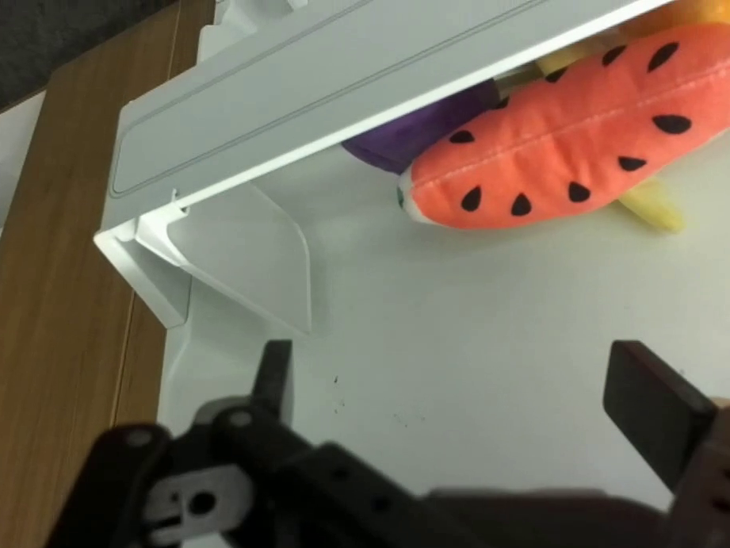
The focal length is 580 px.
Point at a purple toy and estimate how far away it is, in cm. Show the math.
Position in the image: (399, 141)
Opposite edges: (363, 161), (495, 104)
Size in pixels = √((495 - 363)² + (161 - 104)²) = 144 px
Physical size ≈ 6.7 cm
Distance from the camera = focal length · physical size / size in pixels = 580 · 6.7 / 144 = 27.0 cm
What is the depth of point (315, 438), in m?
0.354
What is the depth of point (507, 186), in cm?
23.2
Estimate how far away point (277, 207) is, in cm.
37.5
